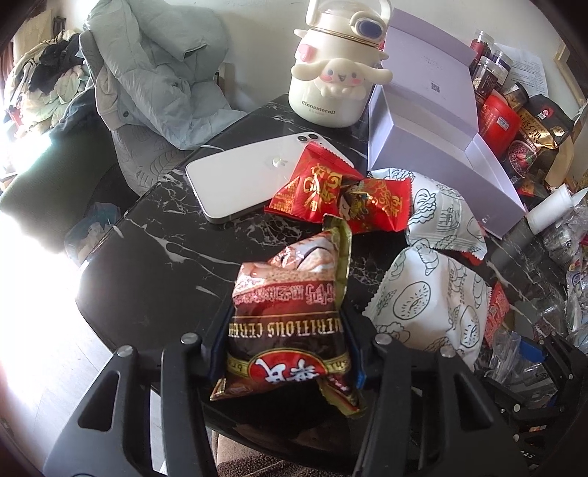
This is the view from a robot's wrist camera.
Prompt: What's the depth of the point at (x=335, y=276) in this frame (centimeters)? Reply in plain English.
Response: Close to 9.3 cm.

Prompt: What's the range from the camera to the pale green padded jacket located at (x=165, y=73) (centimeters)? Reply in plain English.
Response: Its depth is about 45.3 cm.

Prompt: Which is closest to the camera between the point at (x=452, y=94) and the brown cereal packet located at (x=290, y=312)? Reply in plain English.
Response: Going with the brown cereal packet located at (x=290, y=312).

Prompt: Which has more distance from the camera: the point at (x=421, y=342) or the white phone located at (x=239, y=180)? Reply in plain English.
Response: The white phone located at (x=239, y=180) is more distant.

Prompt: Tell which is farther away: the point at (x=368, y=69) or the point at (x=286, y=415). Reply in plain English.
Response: Probably the point at (x=368, y=69).

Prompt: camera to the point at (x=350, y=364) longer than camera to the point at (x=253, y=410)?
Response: No

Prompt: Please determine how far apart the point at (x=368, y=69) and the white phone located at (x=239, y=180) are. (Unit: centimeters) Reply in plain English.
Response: About 16.7 cm apart.

